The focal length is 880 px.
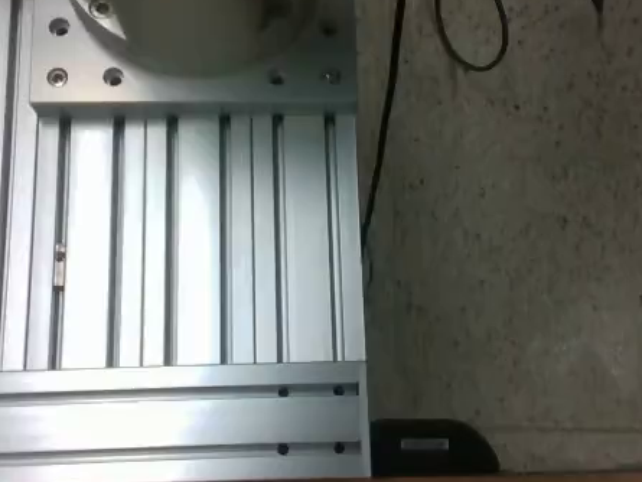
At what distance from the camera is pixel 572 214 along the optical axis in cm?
131.4

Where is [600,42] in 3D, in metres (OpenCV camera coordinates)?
(0.435, -0.309, 1.383)

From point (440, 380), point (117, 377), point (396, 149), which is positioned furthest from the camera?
point (396, 149)

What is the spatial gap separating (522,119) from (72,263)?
994 mm

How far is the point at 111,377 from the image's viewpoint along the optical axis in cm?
45.9

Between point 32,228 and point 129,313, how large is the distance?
0.072m

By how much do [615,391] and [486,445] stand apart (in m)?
0.514

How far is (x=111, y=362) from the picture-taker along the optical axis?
47.1 cm

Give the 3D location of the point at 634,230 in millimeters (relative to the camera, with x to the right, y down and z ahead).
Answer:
(460, -16, 1312)

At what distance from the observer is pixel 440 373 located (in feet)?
4.099

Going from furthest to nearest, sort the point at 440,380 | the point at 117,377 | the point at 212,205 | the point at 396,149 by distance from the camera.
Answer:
the point at 396,149 > the point at 440,380 > the point at 212,205 > the point at 117,377

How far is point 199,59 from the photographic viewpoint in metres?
0.474

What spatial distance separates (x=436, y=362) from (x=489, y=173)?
0.296 metres

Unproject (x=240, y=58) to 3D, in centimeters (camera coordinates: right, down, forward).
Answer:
(-4.4, -10.0, 48.0)

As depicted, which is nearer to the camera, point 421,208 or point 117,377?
point 117,377

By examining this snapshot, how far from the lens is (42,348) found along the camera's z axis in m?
0.468

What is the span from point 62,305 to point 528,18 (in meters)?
1.091

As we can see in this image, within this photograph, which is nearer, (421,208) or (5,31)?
(5,31)

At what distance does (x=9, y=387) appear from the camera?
45.7 cm

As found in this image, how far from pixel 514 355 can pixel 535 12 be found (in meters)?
0.541

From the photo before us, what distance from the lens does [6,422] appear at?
45.5 centimetres

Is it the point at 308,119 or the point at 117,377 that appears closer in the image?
the point at 117,377

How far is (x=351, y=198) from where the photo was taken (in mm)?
494
